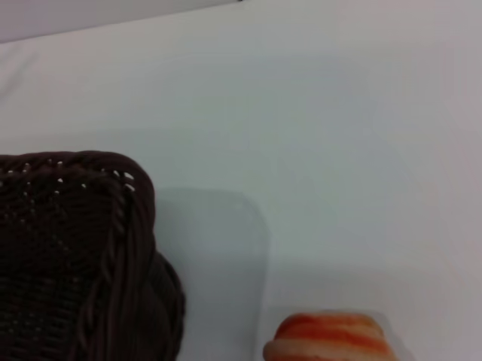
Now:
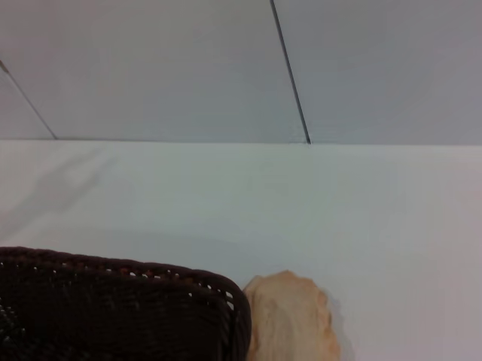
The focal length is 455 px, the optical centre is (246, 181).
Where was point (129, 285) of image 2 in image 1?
[9, 186]
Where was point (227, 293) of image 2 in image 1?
[125, 174]
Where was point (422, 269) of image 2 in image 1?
[382, 118]
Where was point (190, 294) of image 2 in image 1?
[83, 185]
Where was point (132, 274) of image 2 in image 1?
[10, 171]
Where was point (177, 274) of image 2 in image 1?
[60, 162]
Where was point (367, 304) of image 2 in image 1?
[319, 169]
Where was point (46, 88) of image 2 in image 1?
out of view
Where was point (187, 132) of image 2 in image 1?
[99, 11]
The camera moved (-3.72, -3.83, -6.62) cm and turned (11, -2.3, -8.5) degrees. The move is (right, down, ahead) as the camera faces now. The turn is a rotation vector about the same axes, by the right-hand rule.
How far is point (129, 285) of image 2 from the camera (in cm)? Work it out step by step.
In image 1: (9, 186)
Lens distortion: small
Corrected for the turn = (9, 186) rotated by (-11, 2.3, 8.5) degrees = (24, 239)
Disparity in x = 24 - 129 = -105 px
Pixels from centre = 24 - 246 = -222 px
Depth = (focal length * move right - pixels from centre * move ahead) / disparity = (455 * (-3.72) - (-222) * (-6.62)) / (-105) = (-1692.6 - 1469.64) / (-105) = -3162.24 / (-105) = 30.1 cm
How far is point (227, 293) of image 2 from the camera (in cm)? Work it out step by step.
In image 1: (125, 174)
Lens distortion: small
Corrected for the turn = (125, 174) rotated by (-11, 2.3, 8.5) degrees = (139, 245)
Disparity in x = 139 - 227 = -88 px
Pixels from centre = 139 - 246 = -107 px
Depth = (focal length * move right - pixels from centre * move ahead) / disparity = (455 * (-3.72) - (-107) * (-6.62)) / (-88) = (-1692.6 - 708.34) / (-88) = -2400.94 / (-88) = 27.3 cm
